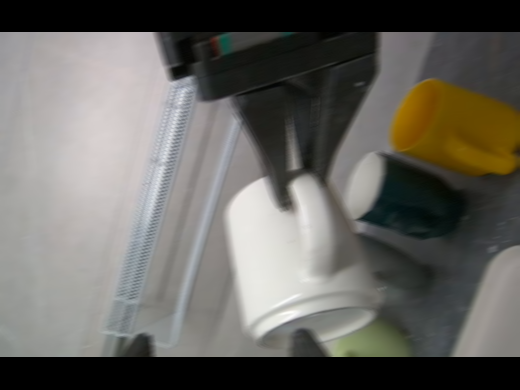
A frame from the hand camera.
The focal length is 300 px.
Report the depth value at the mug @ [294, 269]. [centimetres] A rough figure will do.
About 16cm
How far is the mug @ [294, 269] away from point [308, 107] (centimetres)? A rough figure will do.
About 8cm
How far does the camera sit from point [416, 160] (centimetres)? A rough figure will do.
About 52cm
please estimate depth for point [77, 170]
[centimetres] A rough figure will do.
About 58cm
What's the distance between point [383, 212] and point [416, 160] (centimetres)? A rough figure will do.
About 19cm
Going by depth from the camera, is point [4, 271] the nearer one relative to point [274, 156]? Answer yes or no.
No
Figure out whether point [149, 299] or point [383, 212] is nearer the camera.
Point [383, 212]
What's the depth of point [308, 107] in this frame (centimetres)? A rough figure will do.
About 15cm
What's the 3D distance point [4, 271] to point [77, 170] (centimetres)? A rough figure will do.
About 27cm
